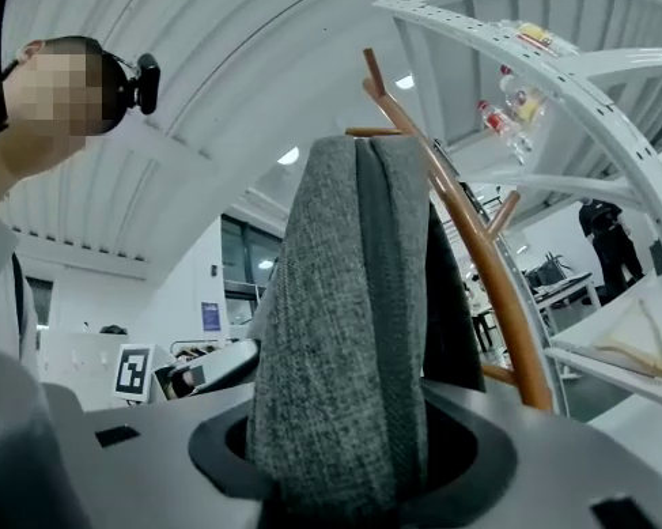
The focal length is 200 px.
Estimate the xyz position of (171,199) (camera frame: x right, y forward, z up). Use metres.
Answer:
(-1.412, 1.570, 0.572)

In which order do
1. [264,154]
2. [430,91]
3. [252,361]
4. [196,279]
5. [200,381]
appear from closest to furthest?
[200,381] → [252,361] → [430,91] → [264,154] → [196,279]

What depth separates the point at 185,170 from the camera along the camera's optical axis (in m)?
1.41

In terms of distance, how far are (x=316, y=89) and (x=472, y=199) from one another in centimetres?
125.9

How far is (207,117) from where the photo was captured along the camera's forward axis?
114.5 centimetres

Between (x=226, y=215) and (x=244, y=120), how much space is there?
139.80 inches

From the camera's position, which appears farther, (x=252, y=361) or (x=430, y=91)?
(x=430, y=91)

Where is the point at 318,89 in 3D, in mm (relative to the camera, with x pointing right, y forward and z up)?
(-109, 1147, 1172)

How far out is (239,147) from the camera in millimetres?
1388

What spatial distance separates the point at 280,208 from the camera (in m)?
4.58

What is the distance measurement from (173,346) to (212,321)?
27.02 inches

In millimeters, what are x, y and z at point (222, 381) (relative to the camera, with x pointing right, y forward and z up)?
(-104, 168, -108)

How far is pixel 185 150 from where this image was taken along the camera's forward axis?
127.4 cm

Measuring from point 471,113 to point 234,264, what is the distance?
430.1 centimetres

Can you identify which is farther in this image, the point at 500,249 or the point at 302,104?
the point at 302,104

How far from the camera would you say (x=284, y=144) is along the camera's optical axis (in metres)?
1.44

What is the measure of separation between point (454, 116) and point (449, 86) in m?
0.13

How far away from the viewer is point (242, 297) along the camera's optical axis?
3.89 metres

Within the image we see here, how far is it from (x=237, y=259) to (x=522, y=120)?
4550 millimetres

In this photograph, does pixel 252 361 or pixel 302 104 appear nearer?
pixel 252 361

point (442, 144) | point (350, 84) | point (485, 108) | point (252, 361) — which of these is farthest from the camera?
point (350, 84)

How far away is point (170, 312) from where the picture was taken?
91.35 inches

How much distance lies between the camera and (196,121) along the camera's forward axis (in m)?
1.14
